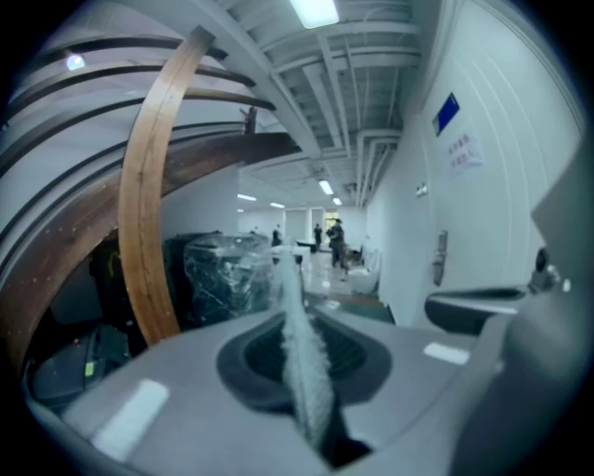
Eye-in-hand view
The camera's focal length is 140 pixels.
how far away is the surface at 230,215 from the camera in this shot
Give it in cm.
233.4 cm
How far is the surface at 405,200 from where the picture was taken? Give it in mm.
1338 mm
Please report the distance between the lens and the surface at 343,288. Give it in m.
2.957 m
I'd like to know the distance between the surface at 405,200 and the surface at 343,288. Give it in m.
2.258 m
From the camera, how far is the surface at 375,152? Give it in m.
1.805 m
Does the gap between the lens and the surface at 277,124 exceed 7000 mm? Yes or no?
no
